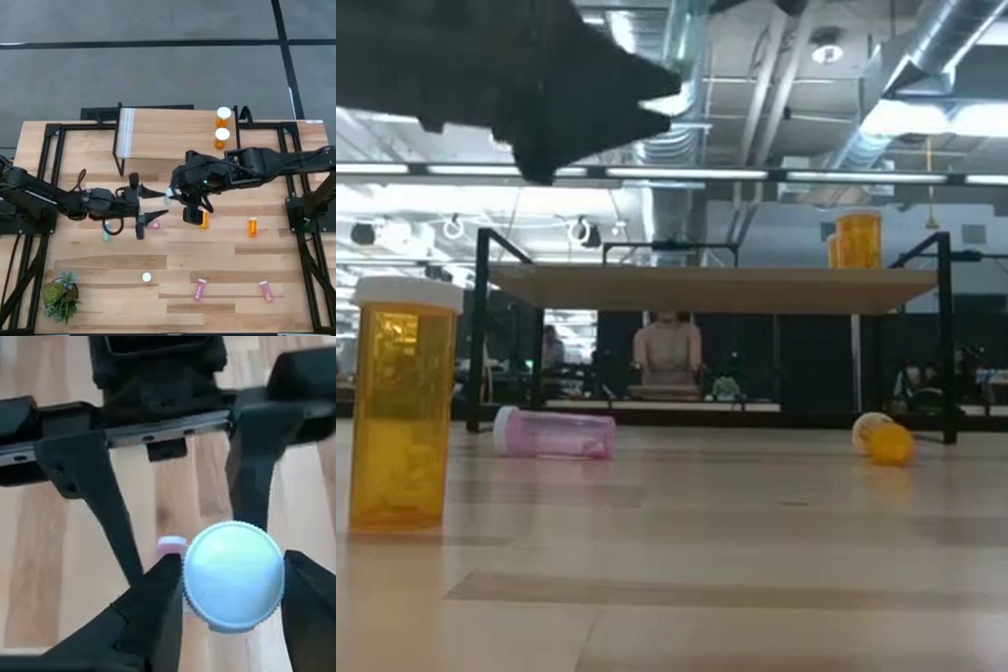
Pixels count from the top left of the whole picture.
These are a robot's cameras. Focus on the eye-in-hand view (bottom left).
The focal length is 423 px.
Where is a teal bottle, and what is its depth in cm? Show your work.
Location: (234, 578)
Edge pixels: (234, 521), (234, 632)
Size in pixels = 632 − 521 = 111 px
Actual size ≈ 2.7 cm
Distance = focal length × actual size / size in pixels = 423 × 2.7 / 111 = 10.3 cm
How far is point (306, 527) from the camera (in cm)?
41.4
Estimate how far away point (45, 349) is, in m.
0.495
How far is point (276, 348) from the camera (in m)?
0.506
